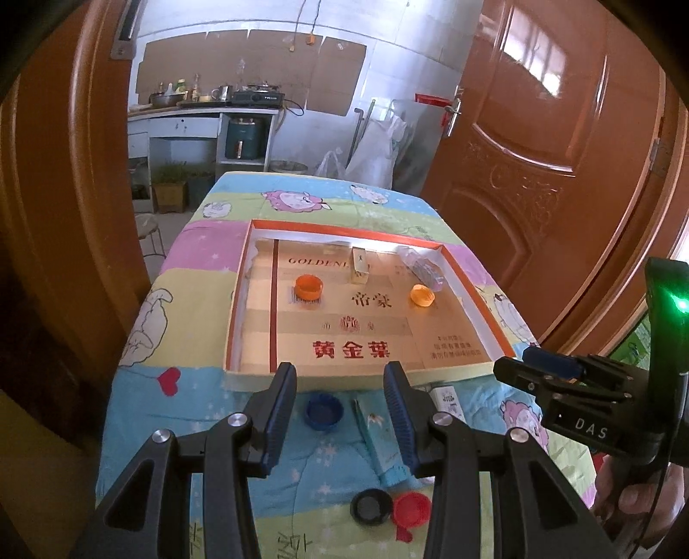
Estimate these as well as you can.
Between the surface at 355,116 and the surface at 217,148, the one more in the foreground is the surface at 217,148.
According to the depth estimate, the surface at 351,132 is 6 ft from the camera.
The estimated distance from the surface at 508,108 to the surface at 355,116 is 5 ft.
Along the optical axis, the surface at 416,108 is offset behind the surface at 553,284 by 4 ft.
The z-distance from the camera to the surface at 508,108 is 2 ft.
